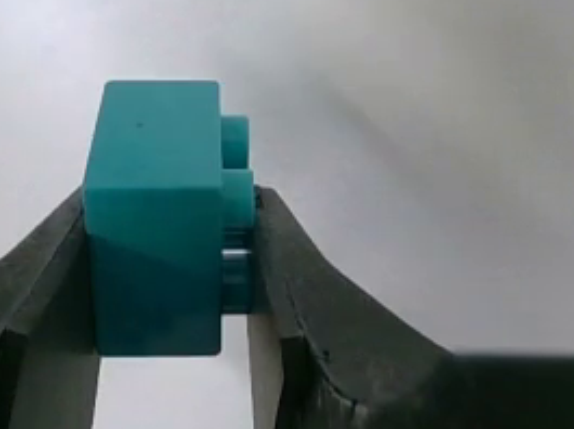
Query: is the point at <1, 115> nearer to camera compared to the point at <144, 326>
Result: No
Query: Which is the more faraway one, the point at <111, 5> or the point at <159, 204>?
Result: That would be the point at <111, 5>.
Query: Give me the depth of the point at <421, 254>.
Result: 20.8 cm.
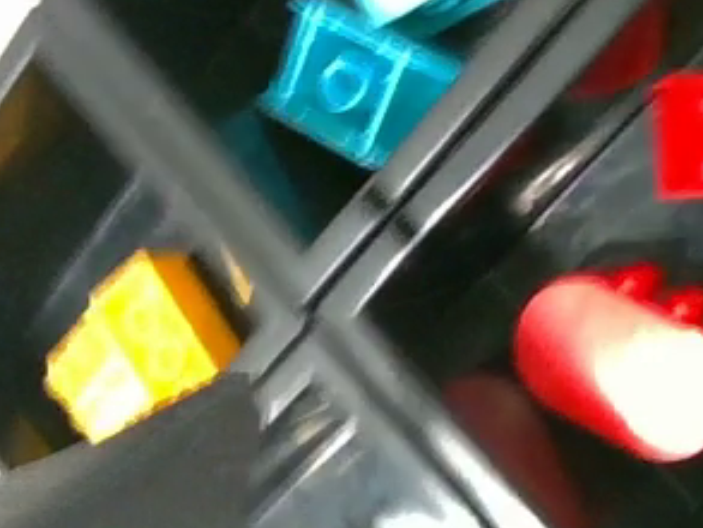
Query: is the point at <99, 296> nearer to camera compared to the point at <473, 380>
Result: No
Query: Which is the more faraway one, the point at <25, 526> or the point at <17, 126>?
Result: That would be the point at <17, 126>.
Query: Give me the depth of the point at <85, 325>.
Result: 36.4 cm.
